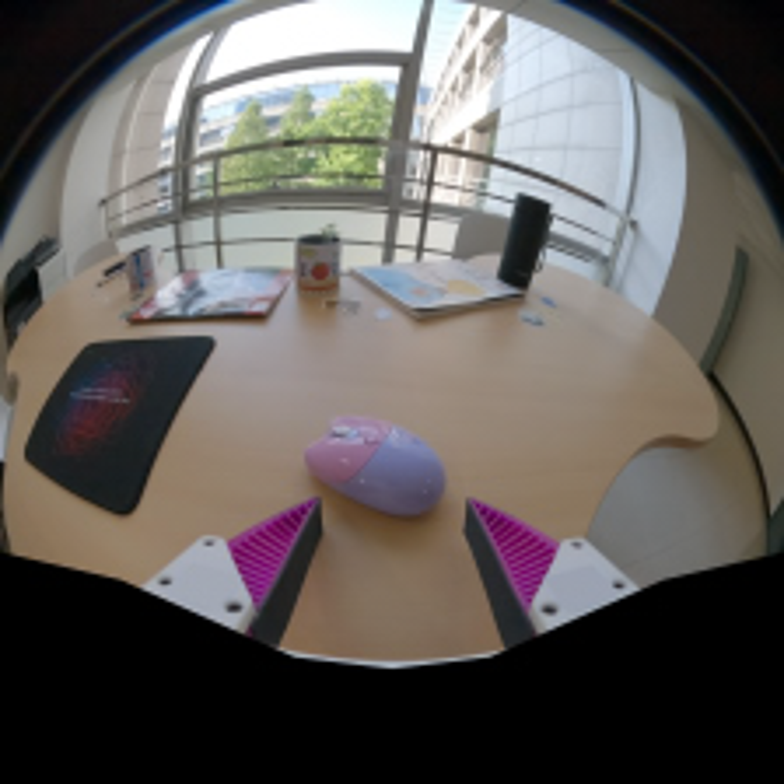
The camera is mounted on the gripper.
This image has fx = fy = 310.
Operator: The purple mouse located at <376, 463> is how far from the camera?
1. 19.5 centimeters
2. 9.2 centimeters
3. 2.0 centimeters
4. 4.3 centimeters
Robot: 1. 19.5 centimeters
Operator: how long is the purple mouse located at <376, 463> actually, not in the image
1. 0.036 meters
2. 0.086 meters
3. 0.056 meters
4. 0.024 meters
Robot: 2. 0.086 meters
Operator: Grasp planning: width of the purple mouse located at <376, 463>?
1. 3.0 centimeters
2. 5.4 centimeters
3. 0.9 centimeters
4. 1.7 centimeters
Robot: 2. 5.4 centimeters
